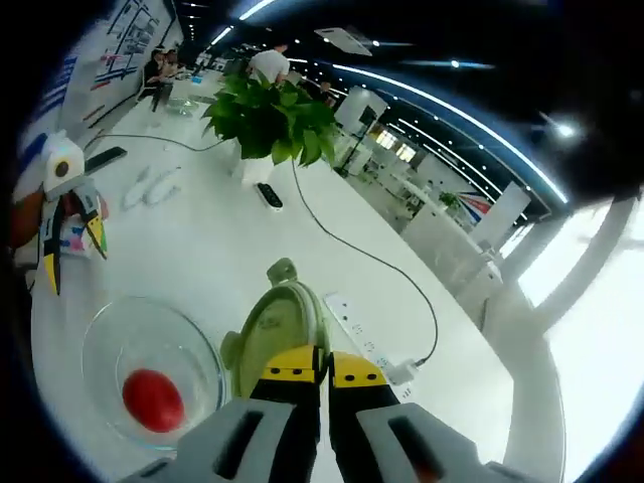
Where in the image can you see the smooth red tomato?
[153,399]

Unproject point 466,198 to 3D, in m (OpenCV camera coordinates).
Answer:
(3.383, -1.256, 4.570)

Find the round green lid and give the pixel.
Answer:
(277, 327)

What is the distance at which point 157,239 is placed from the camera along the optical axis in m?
0.279

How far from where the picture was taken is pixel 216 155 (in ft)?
1.996

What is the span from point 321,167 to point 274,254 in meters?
0.839

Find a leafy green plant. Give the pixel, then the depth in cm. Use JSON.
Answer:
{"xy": [269, 119], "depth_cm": 39.8}

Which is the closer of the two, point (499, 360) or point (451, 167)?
point (499, 360)

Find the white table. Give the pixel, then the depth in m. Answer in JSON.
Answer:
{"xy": [202, 252], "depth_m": 0.327}

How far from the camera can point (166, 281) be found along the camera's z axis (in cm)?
24.7

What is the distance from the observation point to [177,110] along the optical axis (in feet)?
2.289

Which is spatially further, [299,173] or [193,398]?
[299,173]

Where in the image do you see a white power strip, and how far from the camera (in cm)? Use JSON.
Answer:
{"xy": [367, 347], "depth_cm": 37.0}

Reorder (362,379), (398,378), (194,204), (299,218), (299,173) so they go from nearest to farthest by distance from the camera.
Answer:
(362,379), (398,378), (194,204), (299,218), (299,173)

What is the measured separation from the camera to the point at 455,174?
179.19 inches

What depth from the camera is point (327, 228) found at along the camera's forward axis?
2.064ft

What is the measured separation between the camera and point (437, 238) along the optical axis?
100.29 inches

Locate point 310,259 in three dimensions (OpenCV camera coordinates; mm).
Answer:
(-52, 25, 481)

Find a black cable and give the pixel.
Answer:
(348, 245)

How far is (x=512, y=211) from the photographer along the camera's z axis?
11.225 feet

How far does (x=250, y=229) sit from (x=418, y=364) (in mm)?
435

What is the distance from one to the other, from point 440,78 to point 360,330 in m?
4.220

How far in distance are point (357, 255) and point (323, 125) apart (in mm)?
366
